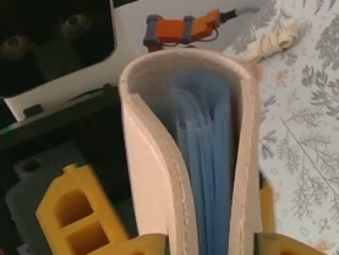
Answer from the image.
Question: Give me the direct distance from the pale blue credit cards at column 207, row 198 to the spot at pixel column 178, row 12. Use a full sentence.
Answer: The direct distance between the pale blue credit cards at column 207, row 198 and the spot at pixel column 178, row 12 works out to 658 mm.

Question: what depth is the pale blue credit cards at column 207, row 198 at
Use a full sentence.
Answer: Judging by eye, the pale blue credit cards at column 207, row 198 are 90 mm from the camera.

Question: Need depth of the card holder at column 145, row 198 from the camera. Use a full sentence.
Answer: The estimated depth of the card holder at column 145, row 198 from the camera is 109 mm.

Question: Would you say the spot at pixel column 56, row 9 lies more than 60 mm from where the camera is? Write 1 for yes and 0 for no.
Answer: 1

